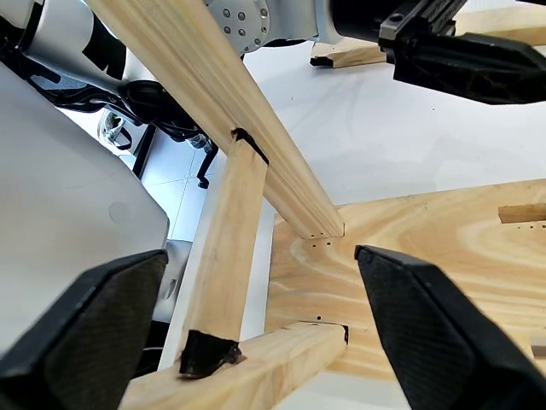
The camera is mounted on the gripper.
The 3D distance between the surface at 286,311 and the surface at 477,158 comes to 0.203 m.
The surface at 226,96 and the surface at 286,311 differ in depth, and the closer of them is the surface at 226,96.
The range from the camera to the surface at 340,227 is 0.215 m.
